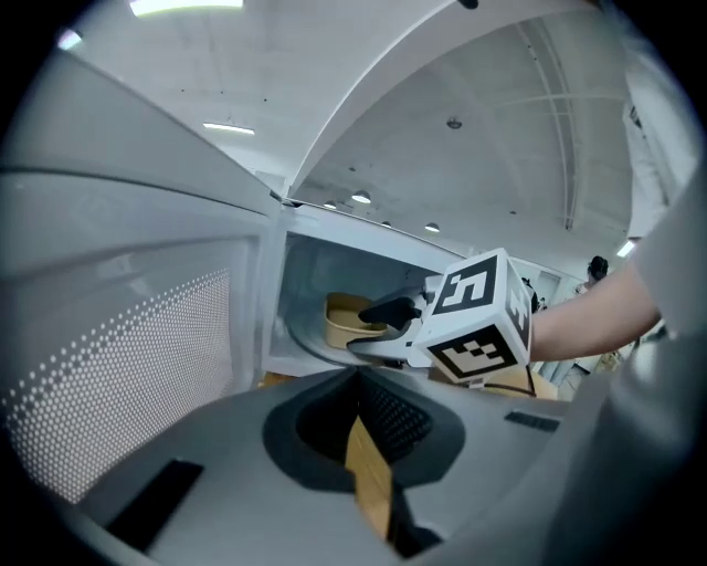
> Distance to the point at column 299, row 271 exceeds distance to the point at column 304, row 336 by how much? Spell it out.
fifteen centimetres
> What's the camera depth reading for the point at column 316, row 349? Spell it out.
twenty-four centimetres
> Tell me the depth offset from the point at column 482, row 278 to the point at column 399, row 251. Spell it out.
nine centimetres
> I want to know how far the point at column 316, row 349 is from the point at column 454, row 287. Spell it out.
twenty-one centimetres
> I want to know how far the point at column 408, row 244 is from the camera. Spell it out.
nineteen centimetres
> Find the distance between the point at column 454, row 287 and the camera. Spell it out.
twelve centimetres
